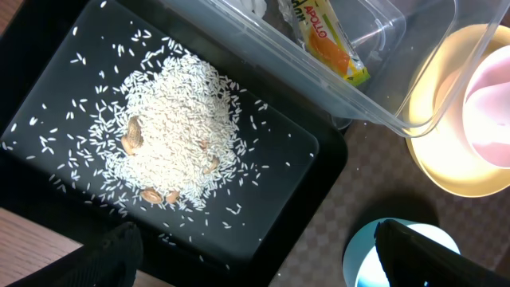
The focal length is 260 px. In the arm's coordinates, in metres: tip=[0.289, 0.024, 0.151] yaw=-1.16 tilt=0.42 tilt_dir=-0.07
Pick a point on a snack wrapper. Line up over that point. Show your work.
Snack wrapper: pixel (324, 37)
Going straight down, the gripper lands at: (221, 165)
Gap right in the picture: about 0.093 m
Gap up in the picture: about 0.122 m
Picture right, in the arm's axes = (cos(yaw), sin(yaw)) = (cos(-1.16), sin(-1.16)) = (0.399, -0.917)
Picture up, in the arm's axes = (-sin(yaw), cos(yaw)) = (0.917, 0.399)
Move = gap right * picture right + gap up * picture up = 0.093 * (0.399, -0.917) + 0.122 * (0.917, 0.399) = (0.149, -0.037) m
New position = tip + move = (0.289, 0.024) + (0.149, -0.037) = (0.438, -0.013) m
Distance to move = sqrt(0.149^2 + (-0.037)^2) = 0.154 m
Lined up to begin with (within 0.02 m)? 0.154 >= 0.02, so no
